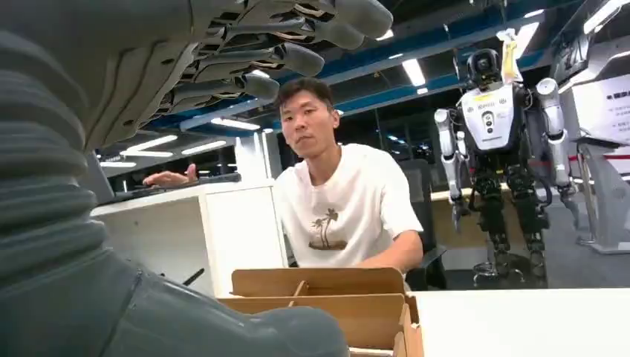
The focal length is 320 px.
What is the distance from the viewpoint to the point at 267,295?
339mm

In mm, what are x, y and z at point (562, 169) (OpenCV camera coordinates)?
(1312, -62, 1687)

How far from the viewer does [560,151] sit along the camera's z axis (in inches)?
66.81

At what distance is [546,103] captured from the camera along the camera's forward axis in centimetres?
174.8

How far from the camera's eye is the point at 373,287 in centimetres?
28.4

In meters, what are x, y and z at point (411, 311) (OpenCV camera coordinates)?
(0.080, 0.106, 0.263)

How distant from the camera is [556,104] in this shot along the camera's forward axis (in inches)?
67.86

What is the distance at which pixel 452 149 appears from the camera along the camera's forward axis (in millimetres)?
2067

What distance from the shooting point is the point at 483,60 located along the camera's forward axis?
6.590 feet

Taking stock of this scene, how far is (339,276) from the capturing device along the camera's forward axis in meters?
0.30

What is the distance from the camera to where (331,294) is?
1.000ft

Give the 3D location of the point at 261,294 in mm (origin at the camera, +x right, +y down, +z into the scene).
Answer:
(-56, 121, 343)
